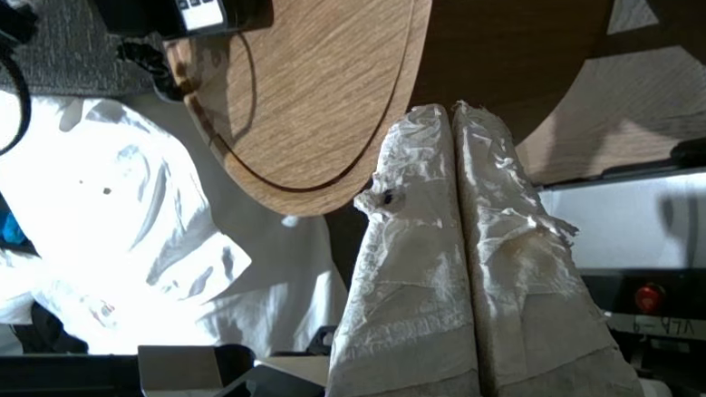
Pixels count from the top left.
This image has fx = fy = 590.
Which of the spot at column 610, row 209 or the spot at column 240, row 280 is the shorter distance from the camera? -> the spot at column 610, row 209
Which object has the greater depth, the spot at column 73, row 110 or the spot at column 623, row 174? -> the spot at column 73, row 110
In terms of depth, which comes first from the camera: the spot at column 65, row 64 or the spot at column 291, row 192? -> the spot at column 291, row 192
